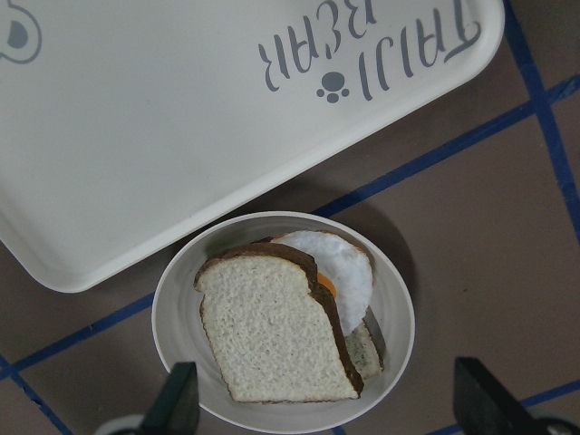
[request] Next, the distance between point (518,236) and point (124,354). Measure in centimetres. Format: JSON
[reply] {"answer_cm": 33.5}
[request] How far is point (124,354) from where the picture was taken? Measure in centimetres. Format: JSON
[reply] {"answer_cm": 36.7}
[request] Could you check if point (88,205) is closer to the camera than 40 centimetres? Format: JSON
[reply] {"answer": true}
